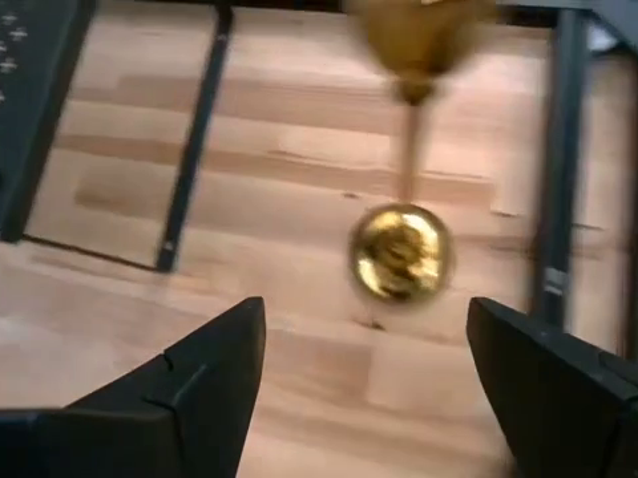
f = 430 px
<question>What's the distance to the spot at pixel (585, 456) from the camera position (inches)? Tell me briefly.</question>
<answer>The estimated depth of the spot at pixel (585, 456) from the camera is 2.5 inches.</answer>
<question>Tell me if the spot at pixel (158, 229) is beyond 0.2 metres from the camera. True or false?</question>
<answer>true</answer>
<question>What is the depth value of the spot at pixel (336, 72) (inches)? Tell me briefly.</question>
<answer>The spot at pixel (336, 72) sits 12.7 inches from the camera.</answer>
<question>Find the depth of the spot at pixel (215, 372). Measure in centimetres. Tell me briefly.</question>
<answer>The z-distance from the camera to the spot at pixel (215, 372) is 7.1 centimetres.</answer>
